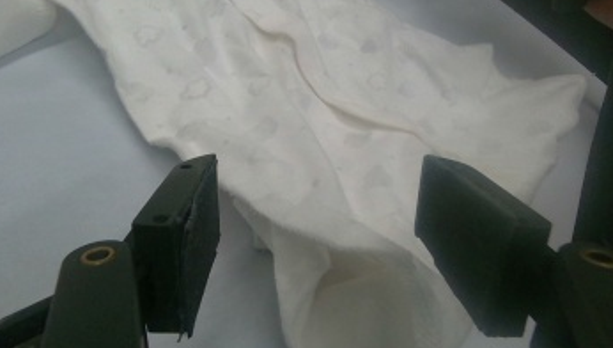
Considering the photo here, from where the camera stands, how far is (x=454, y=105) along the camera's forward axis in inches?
11.21

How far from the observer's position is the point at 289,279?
0.474 feet

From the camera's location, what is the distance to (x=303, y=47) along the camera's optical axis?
229 millimetres

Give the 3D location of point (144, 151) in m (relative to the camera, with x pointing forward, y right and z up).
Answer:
(0.168, -0.073, 0.010)

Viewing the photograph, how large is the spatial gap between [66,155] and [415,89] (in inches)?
8.69

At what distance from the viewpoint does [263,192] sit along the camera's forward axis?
0.438ft

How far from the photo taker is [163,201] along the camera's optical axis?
0.251 ft

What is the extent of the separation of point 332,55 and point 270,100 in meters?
0.083

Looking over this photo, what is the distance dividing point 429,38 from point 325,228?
8.85 inches

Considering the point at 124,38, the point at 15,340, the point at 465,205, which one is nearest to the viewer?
the point at 15,340

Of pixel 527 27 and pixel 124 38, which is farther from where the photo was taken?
pixel 527 27

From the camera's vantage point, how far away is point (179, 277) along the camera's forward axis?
70mm

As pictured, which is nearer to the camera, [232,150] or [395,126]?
[232,150]

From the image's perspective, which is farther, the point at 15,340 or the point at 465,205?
the point at 465,205

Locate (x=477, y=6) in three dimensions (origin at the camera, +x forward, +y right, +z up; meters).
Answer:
(0.404, 0.173, 0.170)

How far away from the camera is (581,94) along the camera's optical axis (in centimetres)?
27.6

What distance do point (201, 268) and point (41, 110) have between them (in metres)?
0.127

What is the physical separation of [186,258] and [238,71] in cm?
15.6

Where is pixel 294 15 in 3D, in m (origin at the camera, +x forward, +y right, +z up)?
(0.246, -0.008, 0.101)

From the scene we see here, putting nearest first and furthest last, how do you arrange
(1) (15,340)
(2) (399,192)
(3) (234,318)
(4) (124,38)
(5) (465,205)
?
1. (1) (15,340)
2. (5) (465,205)
3. (3) (234,318)
4. (2) (399,192)
5. (4) (124,38)

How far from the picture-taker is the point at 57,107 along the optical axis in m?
0.161

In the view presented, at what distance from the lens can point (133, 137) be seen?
16.9cm

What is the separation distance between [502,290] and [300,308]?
0.287 feet
